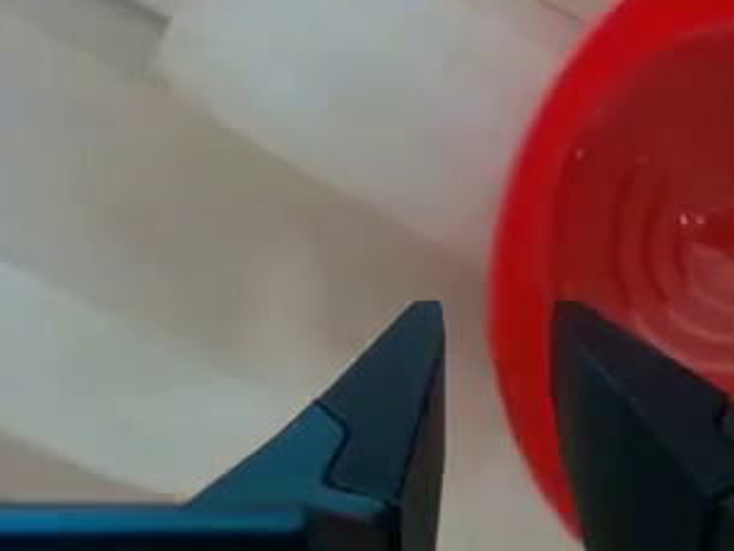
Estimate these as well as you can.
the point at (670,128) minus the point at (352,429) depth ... 7.7 cm.
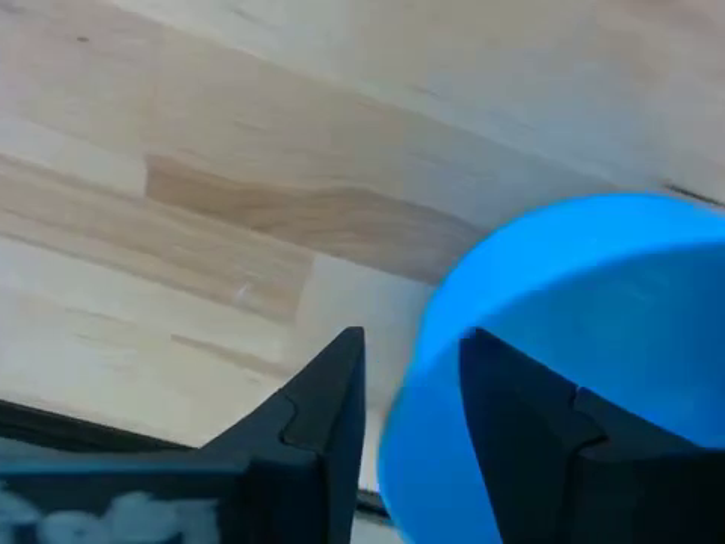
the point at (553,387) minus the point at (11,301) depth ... -8.0 cm.
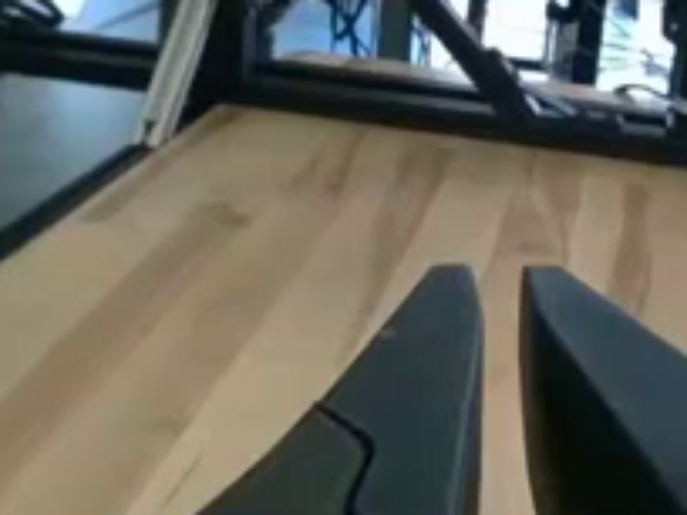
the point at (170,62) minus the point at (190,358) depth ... 26.5 cm.
